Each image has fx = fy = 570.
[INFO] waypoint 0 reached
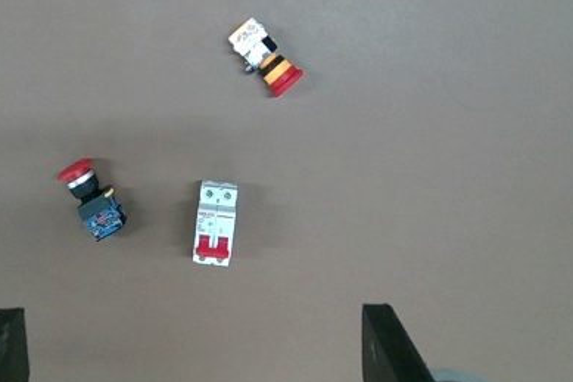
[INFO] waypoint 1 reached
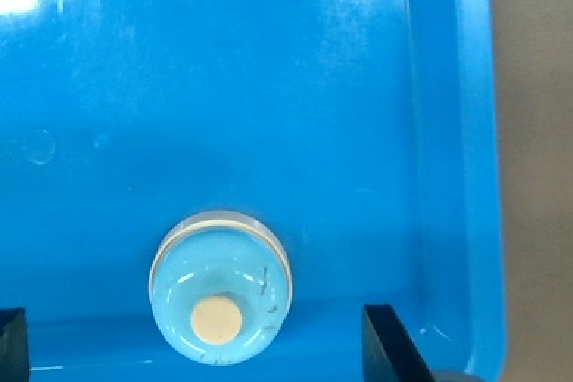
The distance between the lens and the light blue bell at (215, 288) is 0.226 metres.
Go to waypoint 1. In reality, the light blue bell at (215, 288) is 0.061 metres wide.
